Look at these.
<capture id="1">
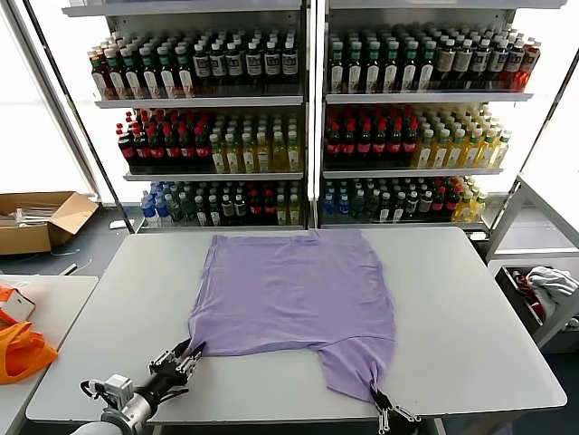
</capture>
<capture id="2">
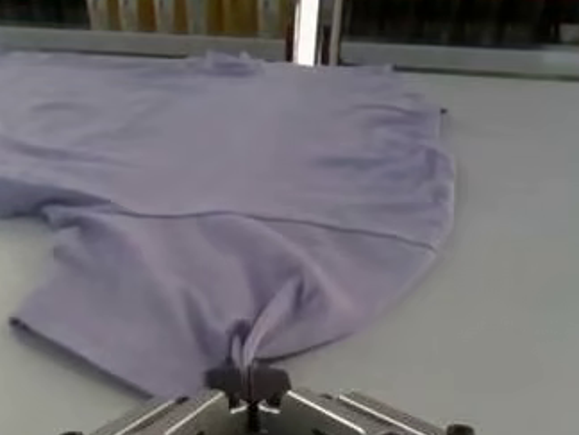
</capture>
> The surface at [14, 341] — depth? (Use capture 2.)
23.6 centimeters.
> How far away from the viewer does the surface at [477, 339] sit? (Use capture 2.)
25.5 centimeters.
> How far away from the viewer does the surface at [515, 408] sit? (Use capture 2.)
22.2 centimeters.
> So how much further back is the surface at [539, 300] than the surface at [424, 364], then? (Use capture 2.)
4.2 centimeters.
